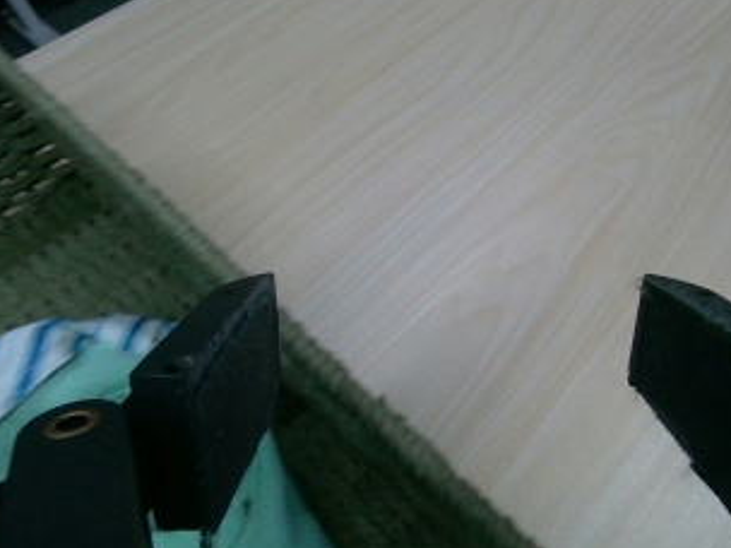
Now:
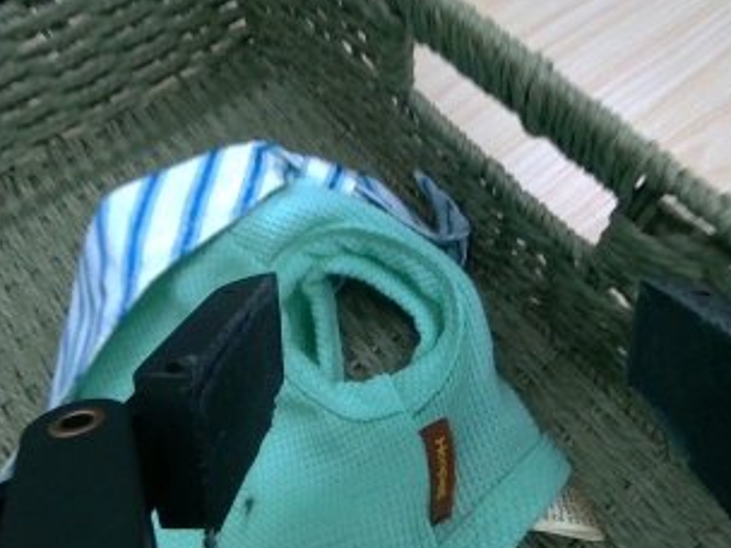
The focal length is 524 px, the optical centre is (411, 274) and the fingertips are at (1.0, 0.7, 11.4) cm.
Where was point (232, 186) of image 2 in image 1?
[6, 376]
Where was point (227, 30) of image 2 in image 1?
[48, 169]
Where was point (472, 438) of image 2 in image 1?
out of view
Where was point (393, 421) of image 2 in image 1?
out of view
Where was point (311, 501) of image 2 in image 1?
out of view
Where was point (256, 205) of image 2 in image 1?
[36, 387]
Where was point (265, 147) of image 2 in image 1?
[51, 324]
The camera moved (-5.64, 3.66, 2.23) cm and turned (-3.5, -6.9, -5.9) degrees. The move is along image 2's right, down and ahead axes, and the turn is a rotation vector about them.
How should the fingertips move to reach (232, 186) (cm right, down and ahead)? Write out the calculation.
Match in image 1: (6, 376)
Lens distortion: small
Corrected for the turn = (6, 376) rotated by (3.5, 6.9, 5.9) degrees = (95, 301)
Shift in x = 95 − 232 = -137 px
Pixels from centre = 95 − 411 = -316 px
Depth = (focal length × move right − pixels from centre × move ahead) / shift = (524 × (-5.64) − (-316) × 2.23) / (-137) = (-2955.36 − (-704.68)) / (-137) = -2250.68 / (-137) = 16.4 cm
Right of the camera = (x − centre x) × depth / focal length = (232 − 411) × 16.4 / 524 = -5.6 cm
Down from the camera = (y − centre y) × depth / focal length = (186 − 274) × 16.4 / 524 = -2.8 cm
From the fingertips = (right, down, depth) − fingertips = (-5.6, -2.8, 16.4) − (1.0, 0.7, 11.4) = (-6.6, -3.5, 5.0) cm
Between the fingers? no
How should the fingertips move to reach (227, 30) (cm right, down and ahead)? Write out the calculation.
Match in image 1: (48, 169)
Lens distortion: small
Corrected for the turn = (48, 169) rotated by (3.5, 6.9, 5.9) degrees = (143, 112)
Shift in x = 143 − 227 = -84 px
Pixels from centre = 143 − 411 = -268 px
Depth = (focal length × move right − pixels from centre × move ahead) / shift = (524 × (-5.64) − (-268) × 2.23) / (-84) = (-2955.36 − (-597.64)) / (-84) = -2357.72 / (-84) = 28.1 cm
Right of the camera ≈ -10.0 cm
Down from the camera ≈ -13.2 cm
From the fingertips = (right, down, depth) − fingertips = (-10.0, -13.2, 28.1) − (1.0, 0.7, 11.4) = (-11.0, -13.9, 16.7) cm
Between the fingers? no
